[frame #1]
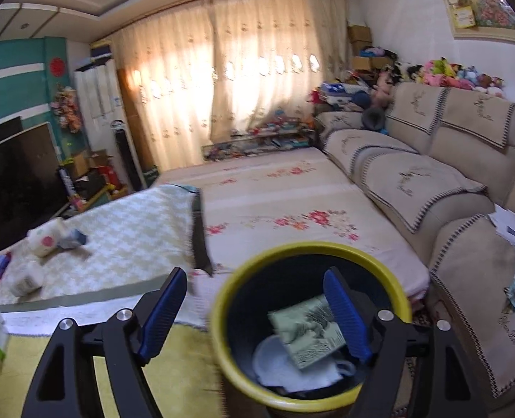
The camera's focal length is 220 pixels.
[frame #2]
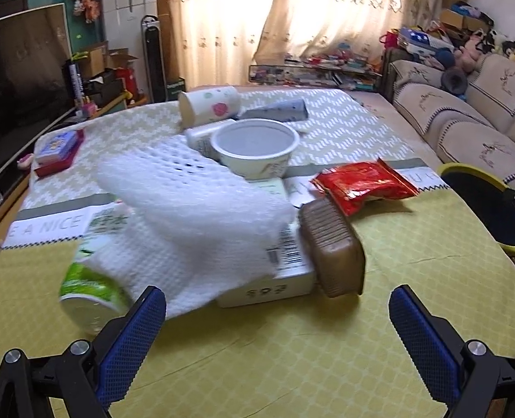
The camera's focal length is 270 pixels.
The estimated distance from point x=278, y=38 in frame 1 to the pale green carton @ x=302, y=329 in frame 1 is 2.9 meters.
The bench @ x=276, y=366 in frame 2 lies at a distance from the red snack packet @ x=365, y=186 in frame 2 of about 0.2 meters.
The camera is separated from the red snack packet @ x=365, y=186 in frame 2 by 0.3 meters.
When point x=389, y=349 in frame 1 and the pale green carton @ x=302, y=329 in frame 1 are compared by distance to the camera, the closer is point x=389, y=349 in frame 1.
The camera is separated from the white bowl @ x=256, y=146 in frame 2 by 0.3 meters.
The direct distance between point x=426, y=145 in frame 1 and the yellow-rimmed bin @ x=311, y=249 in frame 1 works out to 1.5 meters.
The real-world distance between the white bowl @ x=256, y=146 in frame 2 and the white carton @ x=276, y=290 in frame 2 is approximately 0.2 meters.
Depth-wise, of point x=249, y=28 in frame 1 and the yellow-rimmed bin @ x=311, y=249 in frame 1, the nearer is the yellow-rimmed bin @ x=311, y=249 in frame 1.
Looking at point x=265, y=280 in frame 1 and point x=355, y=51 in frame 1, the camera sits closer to point x=265, y=280 in frame 1.
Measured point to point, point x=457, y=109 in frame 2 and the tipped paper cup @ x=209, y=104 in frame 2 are 1.7 meters apart.
